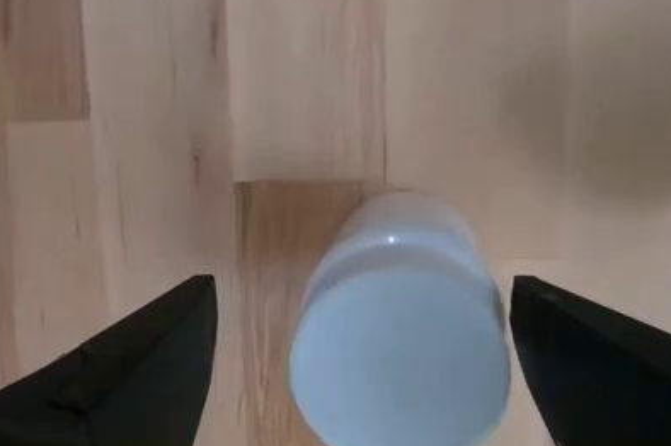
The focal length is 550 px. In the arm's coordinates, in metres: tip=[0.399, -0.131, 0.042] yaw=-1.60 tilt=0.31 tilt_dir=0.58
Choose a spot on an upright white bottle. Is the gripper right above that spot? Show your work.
Upright white bottle: at (399, 339)
Spot straight below the gripper: (373, 296)
Gap right in the image ≈ 0.006 m
Gap up in the image ≈ -0.001 m
Image right, in the arm's axes = (cos(yaw), sin(yaw)) = (cos(-1.60), sin(-1.60)) = (-0.029, -1.000)
Image up, in the arm's axes = (-sin(yaw), cos(yaw)) = (1.000, -0.029)
Move = gap right × image right + gap up × image up = 0.006 × (-0.029, -1.000) + (-0.001) × (1.000, -0.029) = (-0.001, -0.006) m
Target = tip + move = (0.399, -0.131) + (-0.001, -0.006) = (0.398, -0.137) m
Length of the move = √((-0.001)² + (-0.006)²) = 0.006 m
Lined up (within 0.02 m)? 0.006 < 0.02, so yes
